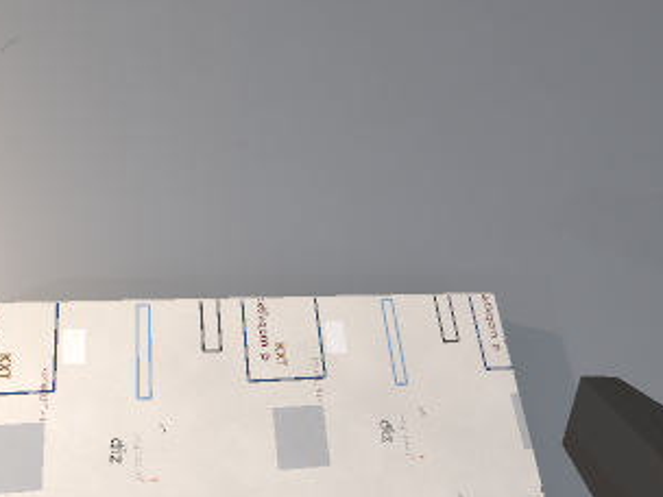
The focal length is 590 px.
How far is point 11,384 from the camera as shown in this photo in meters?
0.162

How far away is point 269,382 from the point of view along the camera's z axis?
186 mm

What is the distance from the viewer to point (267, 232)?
23.4 cm

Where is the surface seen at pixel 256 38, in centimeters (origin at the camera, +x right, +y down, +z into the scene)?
(-3.6, -9.8, 27.6)

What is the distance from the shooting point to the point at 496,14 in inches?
13.01

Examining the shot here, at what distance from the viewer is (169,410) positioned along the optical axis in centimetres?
17.3

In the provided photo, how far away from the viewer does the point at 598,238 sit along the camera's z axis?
28.3 centimetres

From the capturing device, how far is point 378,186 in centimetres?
26.0

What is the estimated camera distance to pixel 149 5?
10.46 inches

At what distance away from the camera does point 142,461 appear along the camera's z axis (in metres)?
0.164
